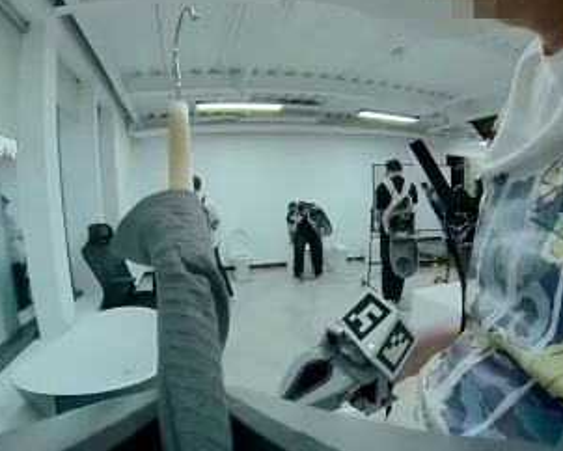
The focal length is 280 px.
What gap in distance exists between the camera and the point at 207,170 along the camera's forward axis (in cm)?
435.0

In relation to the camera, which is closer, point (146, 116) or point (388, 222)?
point (388, 222)

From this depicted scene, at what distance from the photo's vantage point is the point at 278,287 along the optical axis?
3.936 meters

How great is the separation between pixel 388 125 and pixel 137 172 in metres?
4.494

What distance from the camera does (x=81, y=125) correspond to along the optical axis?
6.930ft

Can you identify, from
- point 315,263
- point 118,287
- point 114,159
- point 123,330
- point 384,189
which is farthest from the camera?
point 315,263

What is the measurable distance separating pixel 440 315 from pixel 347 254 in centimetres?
285.2

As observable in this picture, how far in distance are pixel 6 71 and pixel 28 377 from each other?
1.685 m

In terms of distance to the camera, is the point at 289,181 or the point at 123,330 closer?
the point at 123,330

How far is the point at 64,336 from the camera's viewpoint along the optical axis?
3.865 feet

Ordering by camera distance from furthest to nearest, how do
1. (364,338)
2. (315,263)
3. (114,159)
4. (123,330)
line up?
(315,263)
(114,159)
(123,330)
(364,338)

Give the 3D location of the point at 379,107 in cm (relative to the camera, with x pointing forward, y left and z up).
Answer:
(445.7, -159.2, 185.1)

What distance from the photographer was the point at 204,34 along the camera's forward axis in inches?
92.14

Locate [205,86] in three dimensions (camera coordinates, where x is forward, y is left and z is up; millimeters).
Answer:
(3141, 822, 1685)

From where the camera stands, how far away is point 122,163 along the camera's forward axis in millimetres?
3203

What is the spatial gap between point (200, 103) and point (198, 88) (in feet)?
0.991

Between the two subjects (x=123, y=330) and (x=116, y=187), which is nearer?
(x=123, y=330)

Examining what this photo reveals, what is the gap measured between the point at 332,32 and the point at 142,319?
3062mm

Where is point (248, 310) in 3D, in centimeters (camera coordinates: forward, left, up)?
(309.5, 34.3, -96.0)

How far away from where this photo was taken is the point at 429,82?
3.835 meters

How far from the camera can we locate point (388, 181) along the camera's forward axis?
3.388 metres

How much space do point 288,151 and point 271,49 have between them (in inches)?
81.96

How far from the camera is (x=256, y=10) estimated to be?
6.956 ft
